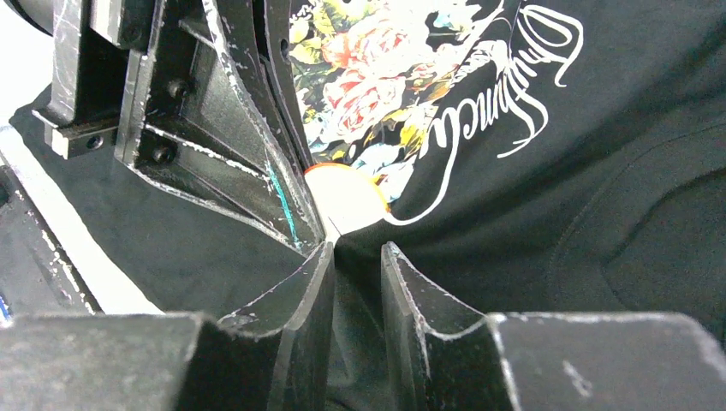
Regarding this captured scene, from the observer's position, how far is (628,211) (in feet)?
0.600

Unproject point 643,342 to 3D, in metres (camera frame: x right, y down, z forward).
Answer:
(0.025, 0.012, 0.033)

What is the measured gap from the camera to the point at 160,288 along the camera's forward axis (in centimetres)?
26.6

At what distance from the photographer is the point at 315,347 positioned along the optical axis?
0.318ft

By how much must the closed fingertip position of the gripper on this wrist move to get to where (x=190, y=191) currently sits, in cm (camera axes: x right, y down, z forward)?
(-6.8, -2.3, 0.0)

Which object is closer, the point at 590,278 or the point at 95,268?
the point at 590,278

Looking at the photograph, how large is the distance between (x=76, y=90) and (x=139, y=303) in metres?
0.197

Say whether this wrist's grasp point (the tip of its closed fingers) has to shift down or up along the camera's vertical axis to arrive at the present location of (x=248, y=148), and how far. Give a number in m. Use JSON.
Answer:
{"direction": "up", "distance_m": 0.039}

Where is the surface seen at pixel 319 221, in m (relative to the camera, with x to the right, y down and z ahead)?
(-0.017, 0.006, 0.151)

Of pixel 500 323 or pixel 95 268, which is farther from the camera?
pixel 95 268

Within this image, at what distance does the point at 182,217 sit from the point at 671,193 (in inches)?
12.07

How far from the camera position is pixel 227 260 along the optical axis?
10.06 inches

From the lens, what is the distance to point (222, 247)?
0.857ft

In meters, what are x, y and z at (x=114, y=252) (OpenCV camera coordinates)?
(-0.198, 0.036, 0.294)

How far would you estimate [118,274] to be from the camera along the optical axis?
28.6 centimetres

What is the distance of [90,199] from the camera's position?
12.71 inches

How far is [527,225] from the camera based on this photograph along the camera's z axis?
189 millimetres

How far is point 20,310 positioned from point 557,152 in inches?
16.25

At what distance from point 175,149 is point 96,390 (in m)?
0.138

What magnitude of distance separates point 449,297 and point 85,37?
0.133 meters

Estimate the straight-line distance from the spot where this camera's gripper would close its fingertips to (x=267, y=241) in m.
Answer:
0.120

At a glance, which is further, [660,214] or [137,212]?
[137,212]

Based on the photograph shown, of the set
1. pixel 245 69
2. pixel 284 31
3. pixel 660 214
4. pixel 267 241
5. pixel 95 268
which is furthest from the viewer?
pixel 95 268

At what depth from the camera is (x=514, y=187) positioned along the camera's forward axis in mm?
185

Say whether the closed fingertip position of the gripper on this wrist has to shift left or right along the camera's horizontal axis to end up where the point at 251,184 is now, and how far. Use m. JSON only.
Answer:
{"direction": "left", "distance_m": 0.042}

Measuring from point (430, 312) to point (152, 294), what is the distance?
0.837 ft

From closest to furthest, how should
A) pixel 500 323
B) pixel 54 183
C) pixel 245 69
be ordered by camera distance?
pixel 500 323 → pixel 245 69 → pixel 54 183
